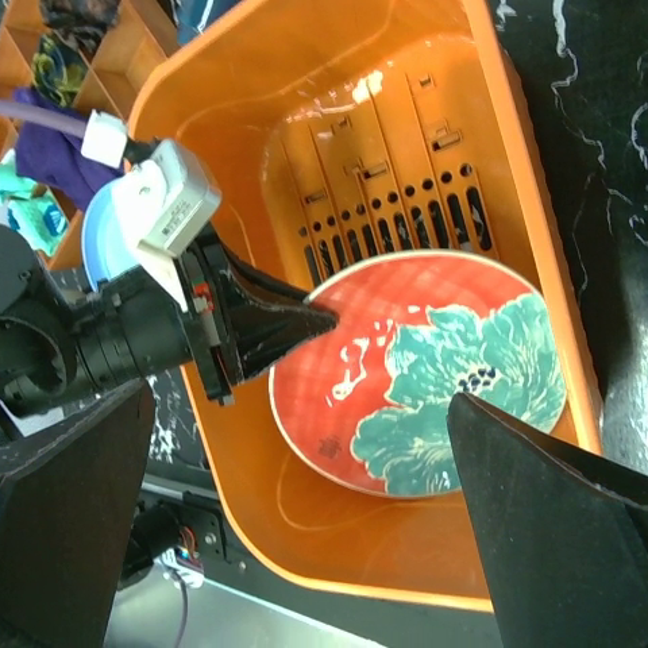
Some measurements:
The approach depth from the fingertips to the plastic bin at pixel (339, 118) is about 13.6 inches.
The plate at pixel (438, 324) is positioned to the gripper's right.
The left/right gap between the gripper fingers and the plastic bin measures 1.4 inches right.
